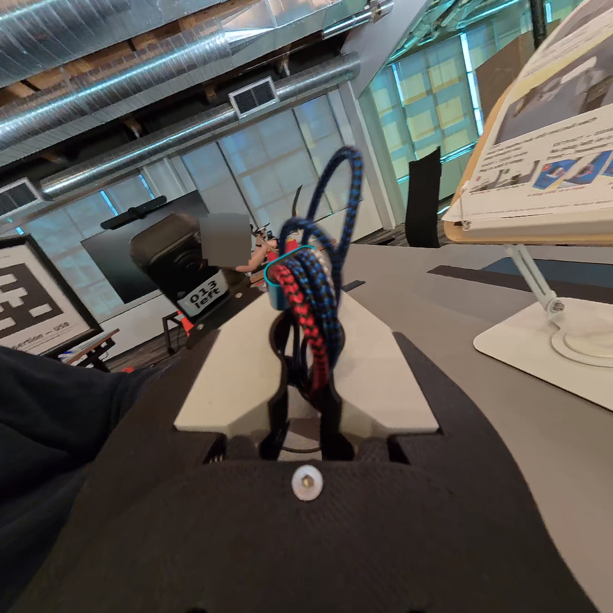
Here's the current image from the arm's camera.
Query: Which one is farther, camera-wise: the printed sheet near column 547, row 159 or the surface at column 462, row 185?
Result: surface at column 462, row 185
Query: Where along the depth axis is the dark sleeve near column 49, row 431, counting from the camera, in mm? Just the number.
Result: 309
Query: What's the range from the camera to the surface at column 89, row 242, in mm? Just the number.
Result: 3362
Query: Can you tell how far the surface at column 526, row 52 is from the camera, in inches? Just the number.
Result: 100.5
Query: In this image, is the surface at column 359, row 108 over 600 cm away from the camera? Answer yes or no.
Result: no
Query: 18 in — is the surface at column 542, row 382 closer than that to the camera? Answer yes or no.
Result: yes
